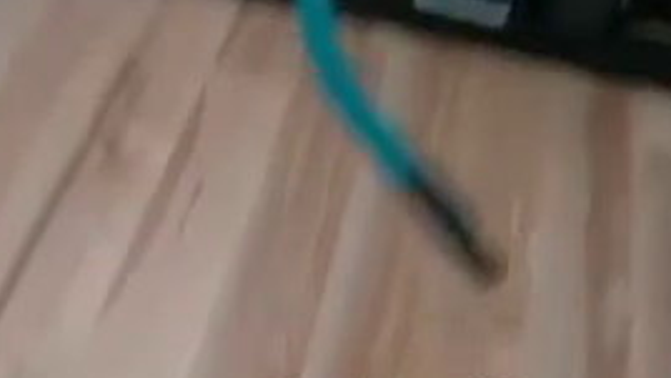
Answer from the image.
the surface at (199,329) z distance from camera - 13.0 in
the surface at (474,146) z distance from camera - 16.2 in
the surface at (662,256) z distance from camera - 15.0 in
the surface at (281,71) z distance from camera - 17.0 in
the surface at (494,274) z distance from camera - 14.2 in
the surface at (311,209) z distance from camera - 14.8 in
